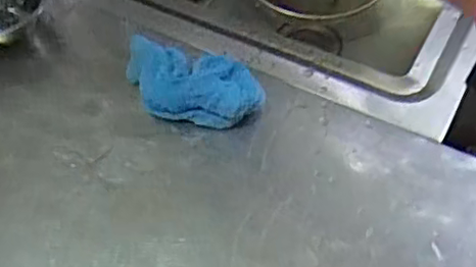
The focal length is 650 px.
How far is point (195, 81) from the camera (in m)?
0.71
